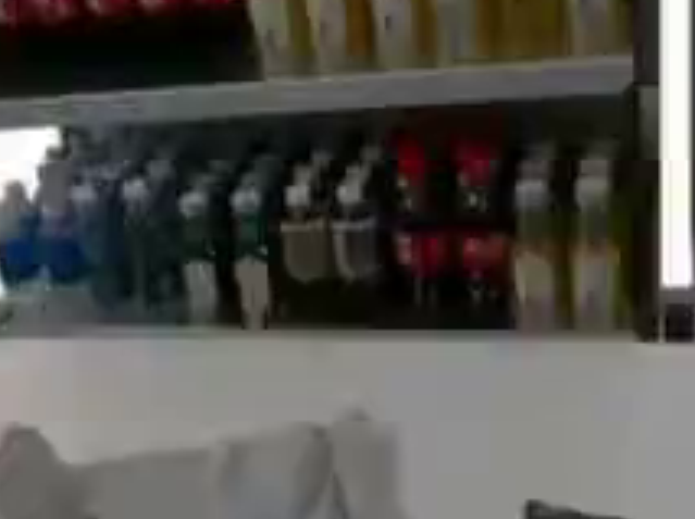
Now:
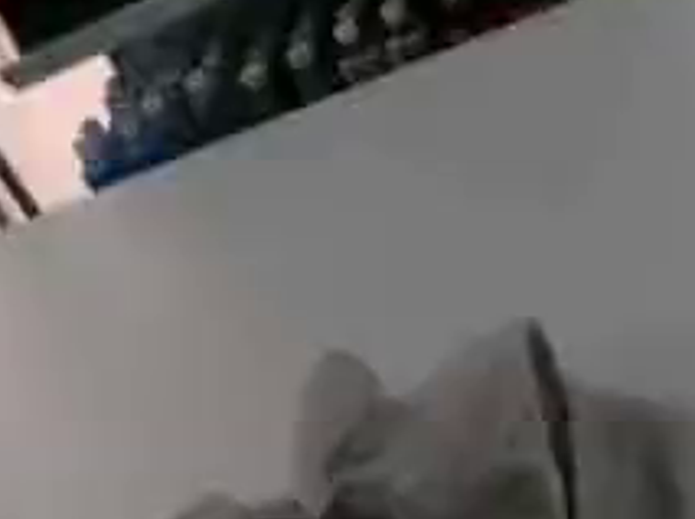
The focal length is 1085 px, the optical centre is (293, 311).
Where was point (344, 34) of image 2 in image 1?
[295, 197]
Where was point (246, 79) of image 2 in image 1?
[185, 206]
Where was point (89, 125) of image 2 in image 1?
[14, 188]
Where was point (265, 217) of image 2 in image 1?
[128, 470]
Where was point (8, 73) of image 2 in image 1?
out of view
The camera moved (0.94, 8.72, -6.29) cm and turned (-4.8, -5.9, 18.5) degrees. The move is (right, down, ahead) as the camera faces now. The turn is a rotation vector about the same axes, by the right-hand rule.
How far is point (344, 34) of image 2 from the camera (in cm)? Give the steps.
In image 1: (295, 197)
Lens distortion: small
Without the rotation = (295, 197) rotated by (4.8, 5.9, -18.5) degrees = (354, 92)
Shift in y = 92 - 34 = 58 px
Pixels from centre = 92 - 311 = -219 px
Depth = (focal length × move down - pixels from centre × move ahead) / shift = (1085 × 8.72 - (-219) × (-6.29)) / 58 = (9461.2 - 1377.51) / 58 = 8083.69 / 58 = 139.4 cm
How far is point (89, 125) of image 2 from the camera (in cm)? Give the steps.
In image 1: (14, 188)
Lens distortion: small
Without the rotation = (14, 188) rotated by (4.8, 5.9, -18.5) degrees = (88, 177)
Shift in y = 177 - 125 = 52 px
Pixels from centre = 177 - 311 = -134 px
Depth = (focal length × move down - pixels from centre × move ahead) / shift = (1085 × 8.72 - (-134) × (-6.29)) / 52 = (9461.2 - 842.86) / 52 = 8618.34 / 52 = 165.7 cm
